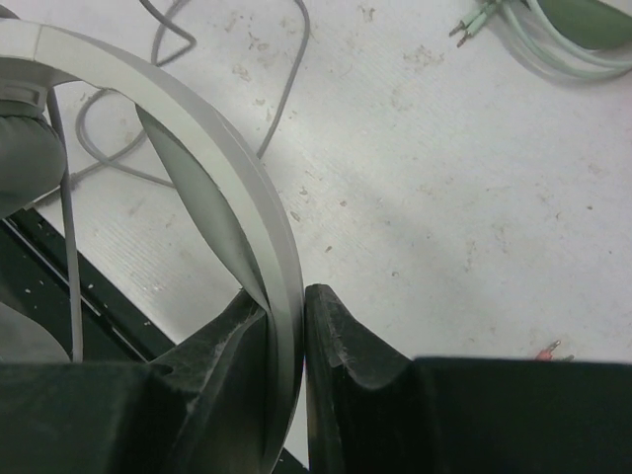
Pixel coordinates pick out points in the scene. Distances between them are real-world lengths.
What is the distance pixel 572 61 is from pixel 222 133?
41.9cm

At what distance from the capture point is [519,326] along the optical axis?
1.252 ft

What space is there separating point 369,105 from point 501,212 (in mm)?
154

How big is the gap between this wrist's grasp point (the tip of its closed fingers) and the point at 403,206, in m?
0.263

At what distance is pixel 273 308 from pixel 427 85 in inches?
14.00

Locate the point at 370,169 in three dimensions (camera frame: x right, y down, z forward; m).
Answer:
(0.050, -0.062, 0.396)

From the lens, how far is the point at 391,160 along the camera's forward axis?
39.7 cm

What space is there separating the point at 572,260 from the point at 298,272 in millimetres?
353

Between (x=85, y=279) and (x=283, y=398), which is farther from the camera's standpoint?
(x=85, y=279)

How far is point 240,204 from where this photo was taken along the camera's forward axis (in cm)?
10.7

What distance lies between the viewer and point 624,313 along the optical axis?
0.384m

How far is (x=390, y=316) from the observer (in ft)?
1.251

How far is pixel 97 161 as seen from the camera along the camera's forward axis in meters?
0.393

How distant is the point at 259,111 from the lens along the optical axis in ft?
1.314

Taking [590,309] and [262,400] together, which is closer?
[262,400]

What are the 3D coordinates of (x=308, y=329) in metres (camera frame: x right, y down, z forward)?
(-0.002, 0.024, 0.111)

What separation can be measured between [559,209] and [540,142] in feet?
0.209

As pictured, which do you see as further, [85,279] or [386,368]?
[85,279]

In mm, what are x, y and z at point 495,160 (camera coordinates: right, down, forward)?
(163, -70, 398)

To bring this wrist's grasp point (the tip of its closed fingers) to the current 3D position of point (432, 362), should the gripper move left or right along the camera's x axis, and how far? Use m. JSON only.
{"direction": "right", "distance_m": 0.020}

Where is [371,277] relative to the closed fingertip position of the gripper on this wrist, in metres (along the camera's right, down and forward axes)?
(0.060, 0.018, 0.236)

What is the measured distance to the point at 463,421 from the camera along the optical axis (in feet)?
0.103

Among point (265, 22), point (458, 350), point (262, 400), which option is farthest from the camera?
point (265, 22)

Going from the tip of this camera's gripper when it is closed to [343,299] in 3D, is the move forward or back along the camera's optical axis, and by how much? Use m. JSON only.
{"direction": "forward", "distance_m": 0.233}

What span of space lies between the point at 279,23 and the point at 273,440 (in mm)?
395

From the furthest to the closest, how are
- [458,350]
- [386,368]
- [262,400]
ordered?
[458,350], [262,400], [386,368]

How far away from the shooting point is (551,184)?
1.300ft
